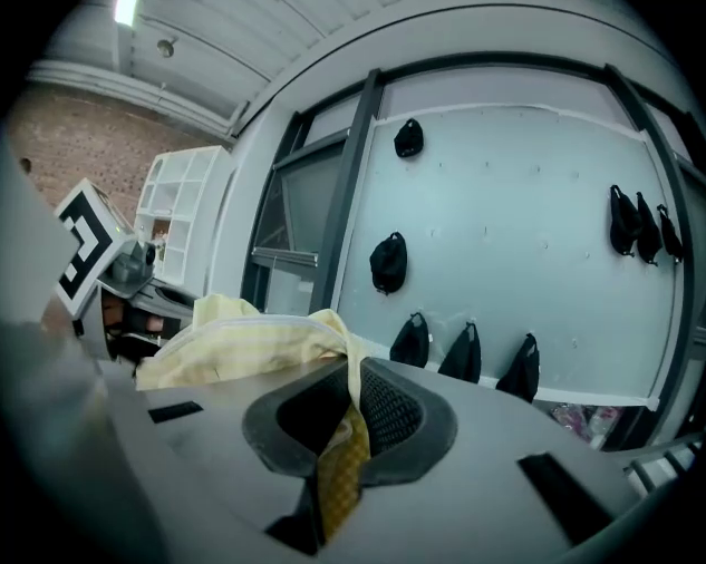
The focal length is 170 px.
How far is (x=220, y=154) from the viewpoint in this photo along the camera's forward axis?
97.3 cm

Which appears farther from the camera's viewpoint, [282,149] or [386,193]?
[282,149]

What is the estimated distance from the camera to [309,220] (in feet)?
3.537

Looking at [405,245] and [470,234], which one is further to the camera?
[405,245]

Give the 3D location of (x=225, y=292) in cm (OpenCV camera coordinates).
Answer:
(-105.9, 9.7, 122.2)

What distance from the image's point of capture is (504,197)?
1.466ft

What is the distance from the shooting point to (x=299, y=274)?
0.909 metres

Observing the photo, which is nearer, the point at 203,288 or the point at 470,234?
the point at 470,234

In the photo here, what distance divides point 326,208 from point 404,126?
0.645 m

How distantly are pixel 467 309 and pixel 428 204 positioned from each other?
17.09 inches

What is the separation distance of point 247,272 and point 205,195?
0.732m

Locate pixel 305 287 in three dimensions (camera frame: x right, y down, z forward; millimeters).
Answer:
(-334, 36, 1152)

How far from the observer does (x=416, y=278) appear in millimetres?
636

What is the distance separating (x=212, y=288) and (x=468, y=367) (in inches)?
65.07

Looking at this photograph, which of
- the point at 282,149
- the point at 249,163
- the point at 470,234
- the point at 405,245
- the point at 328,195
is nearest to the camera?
the point at 470,234

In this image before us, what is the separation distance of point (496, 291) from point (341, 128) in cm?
146.0

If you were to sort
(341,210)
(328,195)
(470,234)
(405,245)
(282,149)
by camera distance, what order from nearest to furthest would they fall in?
(470,234), (405,245), (341,210), (328,195), (282,149)

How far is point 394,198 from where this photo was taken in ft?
2.316

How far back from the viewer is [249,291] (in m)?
1.364

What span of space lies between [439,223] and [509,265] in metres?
0.295

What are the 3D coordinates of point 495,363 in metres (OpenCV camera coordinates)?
(0.488, 0.288, 0.448)

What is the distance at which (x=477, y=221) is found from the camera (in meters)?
0.508

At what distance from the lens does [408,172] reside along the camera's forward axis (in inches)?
26.33
